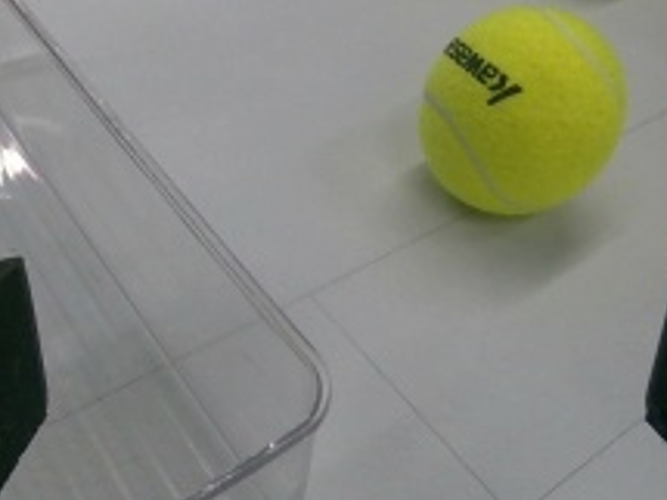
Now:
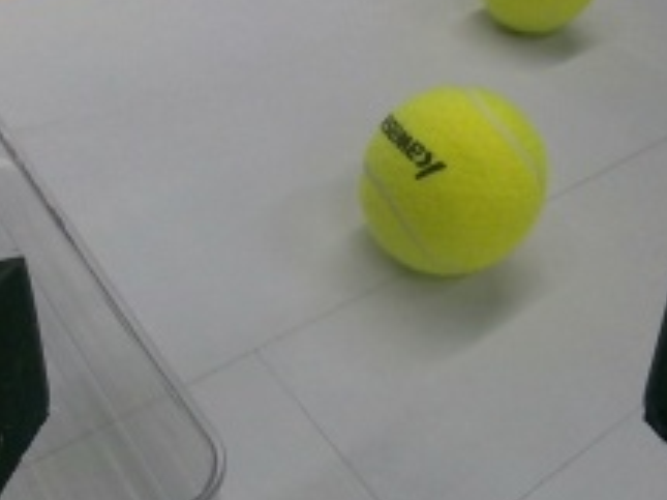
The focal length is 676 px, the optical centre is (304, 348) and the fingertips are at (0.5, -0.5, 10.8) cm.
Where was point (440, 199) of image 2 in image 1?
[515, 126]
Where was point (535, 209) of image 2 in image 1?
[613, 140]
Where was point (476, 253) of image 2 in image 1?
[548, 188]
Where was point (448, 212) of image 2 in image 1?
[523, 141]
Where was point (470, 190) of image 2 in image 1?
[548, 116]
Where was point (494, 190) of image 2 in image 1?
[575, 116]
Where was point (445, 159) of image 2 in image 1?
[521, 82]
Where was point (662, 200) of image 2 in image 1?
out of view
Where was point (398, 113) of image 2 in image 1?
[466, 35]
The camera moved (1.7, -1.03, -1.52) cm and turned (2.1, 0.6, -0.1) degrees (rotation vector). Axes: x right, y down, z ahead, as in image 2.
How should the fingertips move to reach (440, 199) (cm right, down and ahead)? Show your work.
In image 1: (515, 126)
Lens distortion: small
Without the rotation = (515, 126) rotated by (-2.1, -0.6, 0.1) degrees = (505, 154)
Disparity in x = 505 - 440 = 65 px
Pixels from centre = 505 - 304 = 201 px
Depth = (focal length × move right - pixels from centre × move ahead) / disparity = (676 × 1.7 - 201 × (-1.52)) / 65 = (1149.2 - (-305.52)) / 65 = 1454.72 / 65 = 22.4 cm
Right of the camera = (x - centre x) × depth / focal length = (440 - 304) × 22.4 / 676 = 4.5 cm
Down from the camera = (y - centre y) × depth / focal length = (199 - 348) × 22.4 / 676 = -4.9 cm
From the fingertips = (right, down, depth) - fingertips = (4.5, -4.9, 22.4) - (0.5, -0.5, 10.8) = (4.0, -4.4, 11.6) cm
Is that point where the fingertips would close? no
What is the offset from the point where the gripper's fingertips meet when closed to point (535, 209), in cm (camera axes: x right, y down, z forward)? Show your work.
In image 1: (613, 140)
Lens distortion: small
Without the rotation = (613, 140) rotated by (-2.1, -0.6, 0.1) degrees = (602, 168)
Disparity in x = 602 - 535 = 67 px
Pixels from centre = 602 - 304 = 298 px
Depth = (focal length × move right - pixels from centre × move ahead) / disparity = (676 × 1.7 - 298 × (-1.52)) / 67 = (1149.2 - (-452.96)) / 67 = 1602.16 / 67 = 23.9 cm
Right of the camera = (x - centre x) × depth / focal length = (535 - 304) × 23.9 / 676 = 8.2 cm
Down from the camera = (y - centre y) × depth / focal length = (209 - 348) × 23.9 / 676 = -4.9 cm
From the fingertips = (right, down, depth) - fingertips = (8.2, -4.9, 23.9) - (0.5, -0.5, 10.8) = (7.7, -4.4, 13.1) cm
Is that point where the fingertips would close? no
